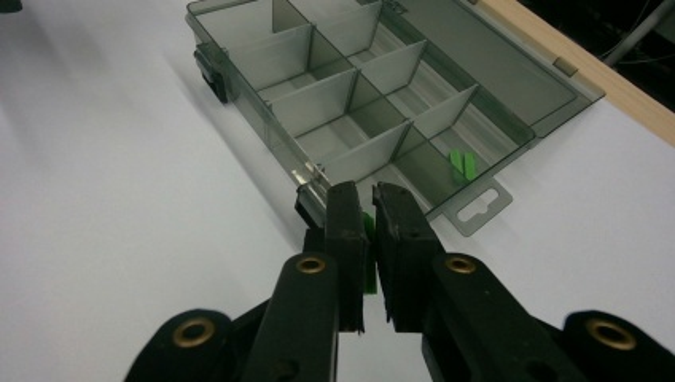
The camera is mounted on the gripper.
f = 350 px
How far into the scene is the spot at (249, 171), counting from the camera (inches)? ~8.3in.
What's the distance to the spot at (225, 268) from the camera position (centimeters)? ~17.9cm.
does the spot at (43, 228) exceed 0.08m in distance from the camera Yes.
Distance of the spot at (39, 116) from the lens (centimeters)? ~20.7cm.
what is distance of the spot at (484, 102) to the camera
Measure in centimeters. ~22.4cm.
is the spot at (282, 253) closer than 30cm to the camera Yes.
